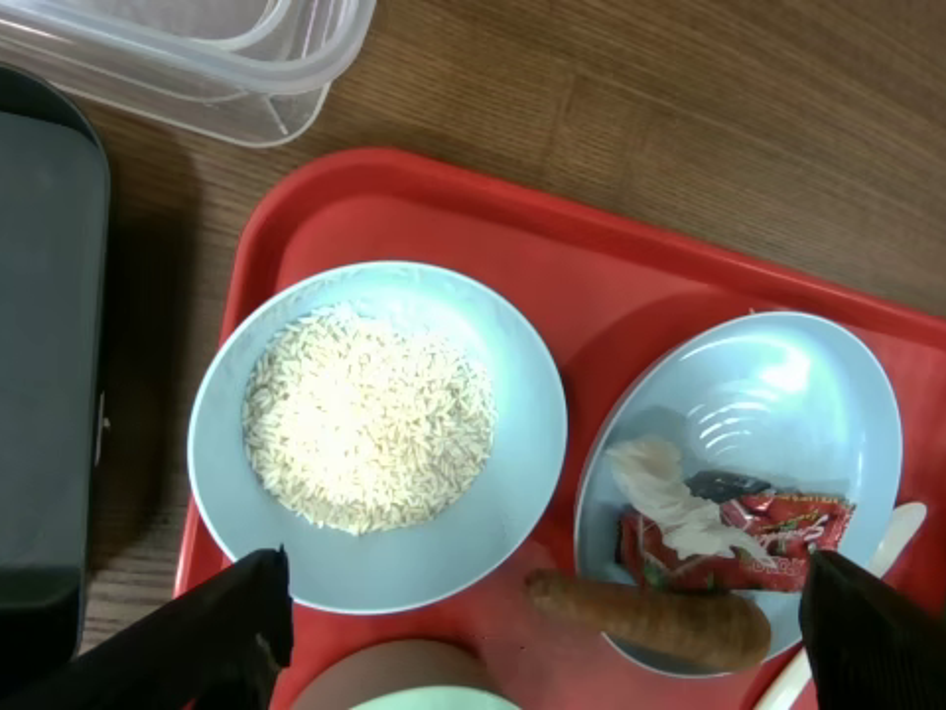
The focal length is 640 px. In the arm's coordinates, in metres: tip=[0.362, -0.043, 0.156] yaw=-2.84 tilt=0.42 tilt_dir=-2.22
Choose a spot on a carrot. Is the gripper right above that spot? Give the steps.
Carrot: pixel (710, 630)
Where the gripper would land: (404, 363)
Gap right in the image ≈ 0.126 m
Gap up in the image ≈ -0.125 m
Image right, in the arm's axes = (cos(yaw), sin(yaw)) = (cos(-2.84), sin(-2.84)) = (-0.955, -0.297)
Image up, in the arm's axes = (-sin(yaw), cos(yaw)) = (0.297, -0.955)
Move = gap right · image right + gap up · image up = 0.126 · (-0.955, -0.297) + (-0.125) · (0.297, -0.955) = (-0.157, 0.082) m
Goal = tip + move = (0.362, -0.043) + (-0.157, 0.082) = (0.205, 0.039) m
Distance to move = √((-0.157)² + 0.082²) = 0.177 m
Lined up (within 0.02 m)? 0.177 ≥ 0.02, so no
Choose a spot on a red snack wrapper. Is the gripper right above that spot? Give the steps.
Red snack wrapper: pixel (793, 521)
Where the gripper would land: (404, 363)
Gap right in the image ≈ 0.188 m
Gap up in the image ≈ -0.095 m
Image right, in the arm's axes = (cos(yaw), sin(yaw)) = (cos(-2.84), sin(-2.84)) = (-0.955, -0.297)
Image up, in the arm's axes = (-sin(yaw), cos(yaw)) = (0.297, -0.955)
Move = gap right · image right + gap up · image up = 0.188 · (-0.955, -0.297) + (-0.095) · (0.297, -0.955) = (-0.208, 0.035) m
Goal = tip + move = (0.362, -0.043) + (-0.208, 0.035) = (0.154, -0.008) m
Distance to move = √((-0.208)² + 0.035²) = 0.211 m
Lined up (within 0.02 m)? 0.211 ≥ 0.02, so no
